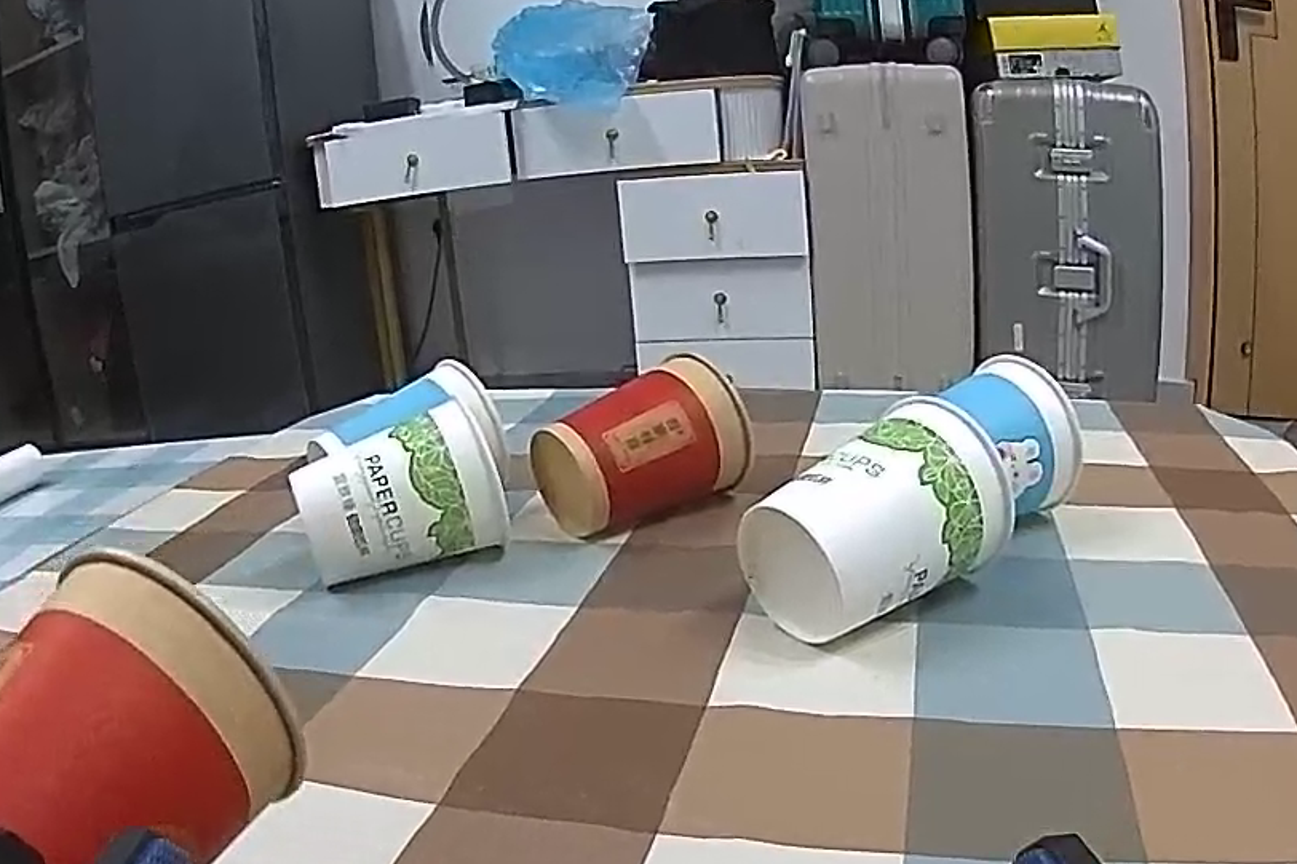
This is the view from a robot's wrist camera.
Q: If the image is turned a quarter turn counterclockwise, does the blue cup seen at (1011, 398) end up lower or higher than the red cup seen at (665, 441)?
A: Higher
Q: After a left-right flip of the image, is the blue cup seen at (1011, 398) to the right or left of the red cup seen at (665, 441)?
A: Left
